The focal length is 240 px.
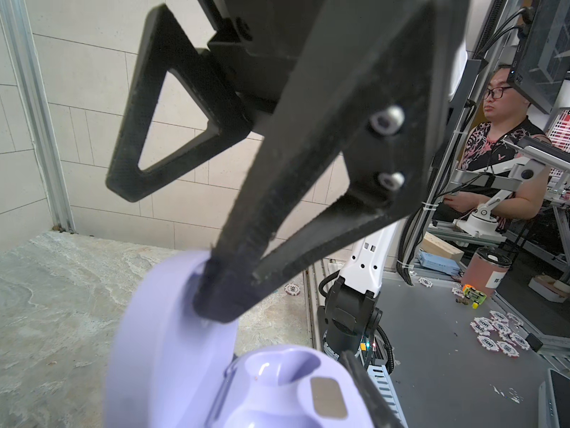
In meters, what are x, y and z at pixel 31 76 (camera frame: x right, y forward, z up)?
(-0.582, 0.579, 0.295)

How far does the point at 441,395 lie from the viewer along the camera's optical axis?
39.6 cm

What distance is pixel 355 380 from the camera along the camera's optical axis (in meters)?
0.07

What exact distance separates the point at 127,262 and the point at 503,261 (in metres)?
1.00

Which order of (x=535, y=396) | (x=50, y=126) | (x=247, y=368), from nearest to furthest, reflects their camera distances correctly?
(x=247, y=368) < (x=535, y=396) < (x=50, y=126)

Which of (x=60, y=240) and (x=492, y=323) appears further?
(x=60, y=240)

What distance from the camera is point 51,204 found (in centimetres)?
68.0

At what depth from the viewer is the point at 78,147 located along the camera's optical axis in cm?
65.2

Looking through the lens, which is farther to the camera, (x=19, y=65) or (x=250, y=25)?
(x=19, y=65)

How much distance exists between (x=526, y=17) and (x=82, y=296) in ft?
3.04

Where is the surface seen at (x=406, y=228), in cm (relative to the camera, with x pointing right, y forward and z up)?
(35.8, 69.1, -4.3)

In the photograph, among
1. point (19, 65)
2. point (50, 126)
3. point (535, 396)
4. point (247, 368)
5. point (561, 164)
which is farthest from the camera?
point (50, 126)

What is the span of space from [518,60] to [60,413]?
34.11 inches

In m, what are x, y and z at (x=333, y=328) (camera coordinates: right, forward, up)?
(0.087, 0.412, -0.191)

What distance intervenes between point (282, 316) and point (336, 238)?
47.7cm

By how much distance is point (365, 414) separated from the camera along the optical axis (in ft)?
0.19

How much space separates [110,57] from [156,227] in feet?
1.33

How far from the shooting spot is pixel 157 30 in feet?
0.34

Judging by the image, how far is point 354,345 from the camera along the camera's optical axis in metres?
0.41

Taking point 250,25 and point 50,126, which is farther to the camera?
point 50,126

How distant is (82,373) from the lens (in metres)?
0.35

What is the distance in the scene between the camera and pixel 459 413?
373 mm

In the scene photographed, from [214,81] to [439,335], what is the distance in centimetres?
63.8
